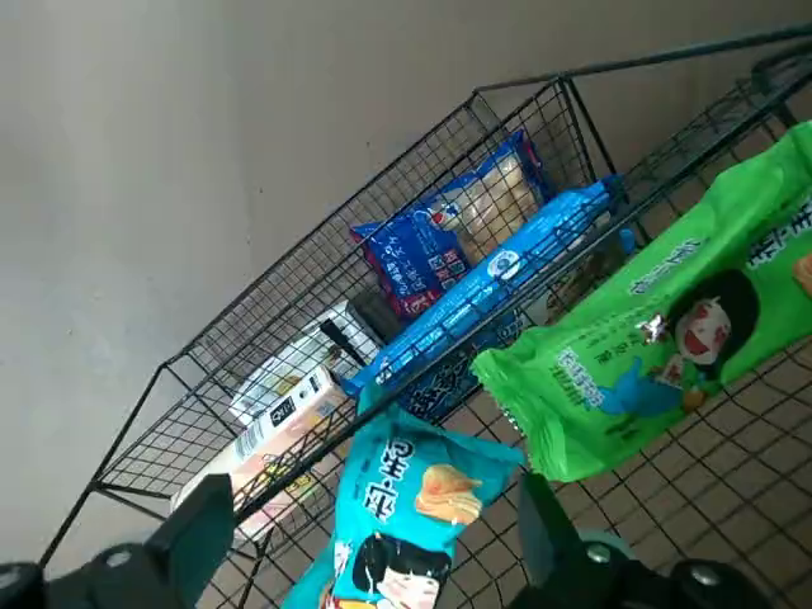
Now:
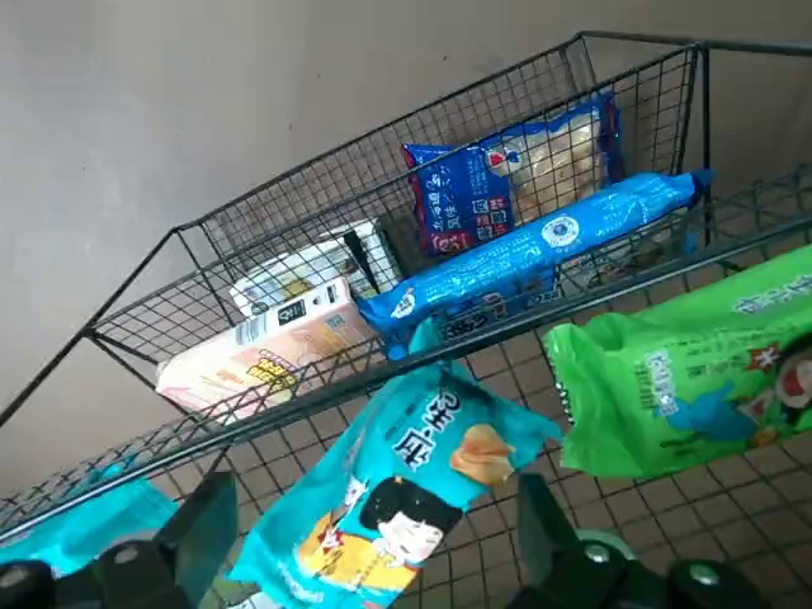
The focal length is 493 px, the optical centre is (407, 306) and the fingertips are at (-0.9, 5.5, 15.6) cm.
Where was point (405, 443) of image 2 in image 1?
[370, 498]
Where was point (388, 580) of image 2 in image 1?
out of view
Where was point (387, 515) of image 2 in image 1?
[378, 574]
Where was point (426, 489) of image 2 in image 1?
[404, 539]
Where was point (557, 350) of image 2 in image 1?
[487, 376]
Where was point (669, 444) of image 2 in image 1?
[613, 430]
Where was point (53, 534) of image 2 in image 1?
out of view
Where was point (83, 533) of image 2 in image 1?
out of view
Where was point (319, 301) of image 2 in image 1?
[304, 393]
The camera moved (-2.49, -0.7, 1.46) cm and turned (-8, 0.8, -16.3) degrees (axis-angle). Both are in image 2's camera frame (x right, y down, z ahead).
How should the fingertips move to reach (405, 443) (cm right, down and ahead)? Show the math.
In image 1: (370, 498)
Lens distortion: small
Corrected for the turn = (370, 498) rotated by (8, -0.8, 16.3) degrees = (324, 405)
Disparity in x = 324 - 405 = -81 px
Pixels from centre = 324 - 407 = -83 px
Depth = (focal length · move right - pixels from centre · move ahead) / disparity = (493 · (-2.49) - (-83) · 1.46) / (-81) = (-1227.57 - (-121.18)) / (-81) = -1106.39 / (-81) = 13.7 cm
Right of the camera = (x - centre x) · depth / focal length = (405 - 407) · 13.7 / 493 = -0.1 cm
Down from the camera = (y - centre y) · depth / focal length = (443 - 306) · 13.7 / 493 = 3.8 cm
From the fingertips = (right, down, depth) - fingertips = (-0.1, 3.8, 13.7) - (-0.9, 5.5, 15.6) = (0.8, -1.7, -1.9) cm
Would the fingertips close on that exact spot? no
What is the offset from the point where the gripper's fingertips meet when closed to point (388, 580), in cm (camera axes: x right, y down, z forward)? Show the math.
In image 1: out of view, so can't triangulate
Estimated depth ≈ 15.5 cm
Right of the camera = (x - centre x) · depth / focal length = (388 - 407) · 15.5 / 493 = -0.6 cm
Down from the camera = (y - centre y) · depth / focal length = (580 - 306) · 15.5 / 493 = 8.6 cm
From the fingertips = (right, down, depth) - fingertips = (-0.6, 8.6, 15.5) - (-0.9, 5.5, 15.6) = (0.3, 3.1, -0.1) cm
Would the fingertips close on that exact spot? no
